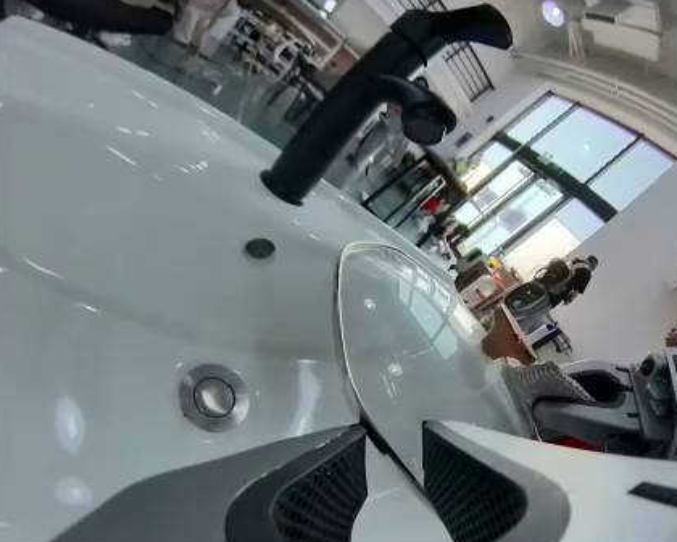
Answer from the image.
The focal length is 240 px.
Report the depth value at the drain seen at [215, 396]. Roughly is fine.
~18 cm
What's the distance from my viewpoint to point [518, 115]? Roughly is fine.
~394 cm
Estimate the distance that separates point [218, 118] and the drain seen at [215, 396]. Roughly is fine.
~24 cm
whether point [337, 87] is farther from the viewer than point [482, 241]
no
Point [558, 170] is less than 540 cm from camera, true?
yes
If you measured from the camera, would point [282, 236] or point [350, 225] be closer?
point [282, 236]
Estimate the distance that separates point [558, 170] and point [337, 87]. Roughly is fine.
~506 cm
